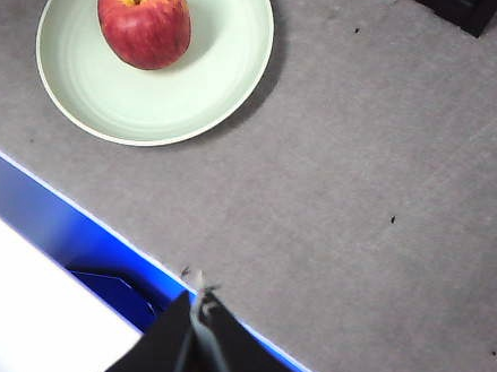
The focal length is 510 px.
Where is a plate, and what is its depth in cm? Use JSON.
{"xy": [212, 61], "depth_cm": 43.4}
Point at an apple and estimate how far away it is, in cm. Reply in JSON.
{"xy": [144, 18], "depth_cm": 37.6}
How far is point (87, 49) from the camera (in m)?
0.45
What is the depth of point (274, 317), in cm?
37.9
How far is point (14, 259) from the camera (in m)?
0.41
